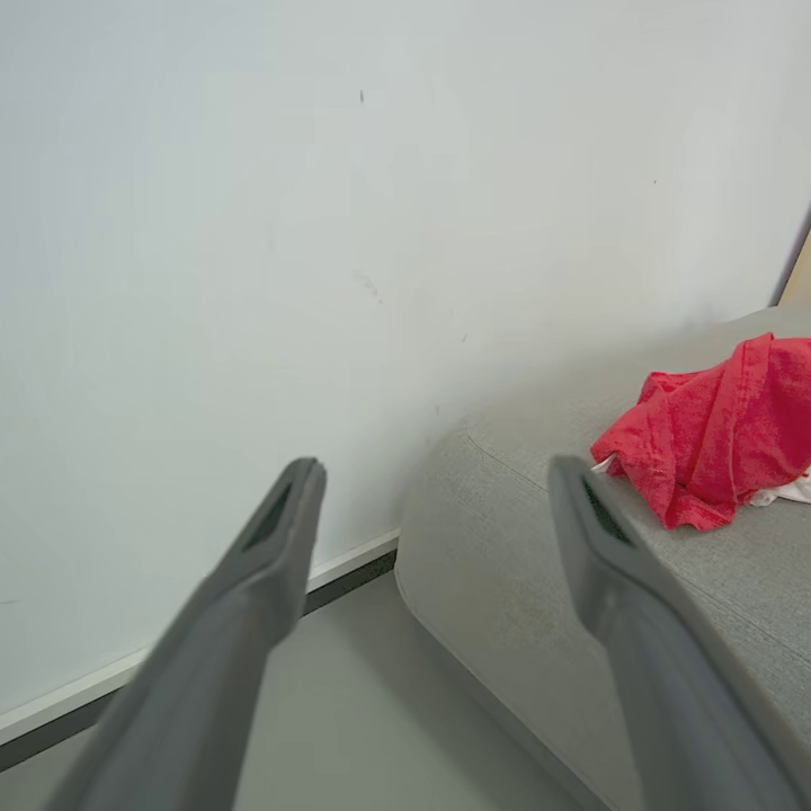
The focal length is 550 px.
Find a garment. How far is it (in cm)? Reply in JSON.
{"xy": [715, 440], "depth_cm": 41.7}
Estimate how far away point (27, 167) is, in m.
0.35
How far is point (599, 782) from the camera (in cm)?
46.8
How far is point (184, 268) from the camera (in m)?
0.44
